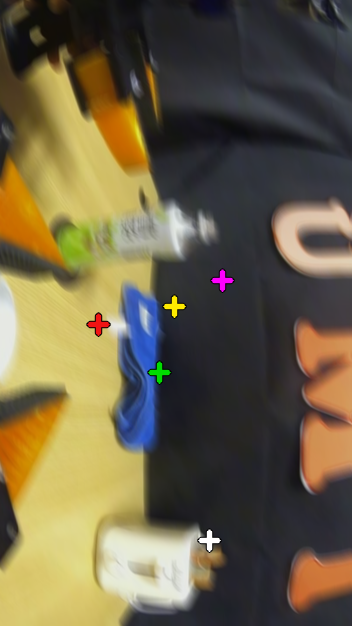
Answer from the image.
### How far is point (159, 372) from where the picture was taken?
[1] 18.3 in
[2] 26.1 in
[2]

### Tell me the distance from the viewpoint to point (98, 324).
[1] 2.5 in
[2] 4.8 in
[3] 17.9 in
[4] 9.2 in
[3]

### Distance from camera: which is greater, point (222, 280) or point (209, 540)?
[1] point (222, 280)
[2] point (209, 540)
[1]

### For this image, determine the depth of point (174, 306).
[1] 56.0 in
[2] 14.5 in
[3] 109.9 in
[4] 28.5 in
[4]

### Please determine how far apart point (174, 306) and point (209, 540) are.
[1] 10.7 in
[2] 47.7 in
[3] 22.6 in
[3]

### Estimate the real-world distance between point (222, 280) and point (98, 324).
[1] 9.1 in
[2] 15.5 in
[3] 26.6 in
[2]

